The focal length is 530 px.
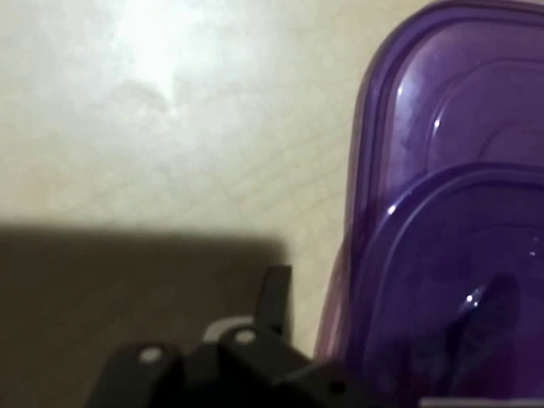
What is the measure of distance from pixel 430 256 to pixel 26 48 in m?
0.134

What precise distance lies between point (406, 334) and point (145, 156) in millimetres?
104

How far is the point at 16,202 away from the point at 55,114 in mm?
25

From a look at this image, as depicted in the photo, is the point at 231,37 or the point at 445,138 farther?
the point at 445,138

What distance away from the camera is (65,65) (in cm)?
14.4

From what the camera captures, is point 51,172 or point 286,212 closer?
point 51,172

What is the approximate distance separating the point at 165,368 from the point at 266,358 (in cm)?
2.0

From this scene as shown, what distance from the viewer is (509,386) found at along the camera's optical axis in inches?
7.57

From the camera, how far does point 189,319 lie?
0.161m

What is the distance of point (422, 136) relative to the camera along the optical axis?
0.582 feet

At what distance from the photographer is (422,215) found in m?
0.176

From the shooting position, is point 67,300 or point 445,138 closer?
point 67,300

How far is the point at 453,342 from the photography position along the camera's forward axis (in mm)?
184

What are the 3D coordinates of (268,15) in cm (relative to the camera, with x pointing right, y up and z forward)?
(-0.1, 5.6, 16.0)

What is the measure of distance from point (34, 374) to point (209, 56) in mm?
100

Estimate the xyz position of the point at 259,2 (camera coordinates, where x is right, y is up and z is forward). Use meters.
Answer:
(-0.003, 0.059, 0.159)

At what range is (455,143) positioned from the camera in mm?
180

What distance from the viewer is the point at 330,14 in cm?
16.7

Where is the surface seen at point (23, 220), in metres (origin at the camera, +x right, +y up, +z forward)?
(-0.063, -0.005, 0.145)

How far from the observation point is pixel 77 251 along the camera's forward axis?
14.9 cm

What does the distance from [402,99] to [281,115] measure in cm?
4.3
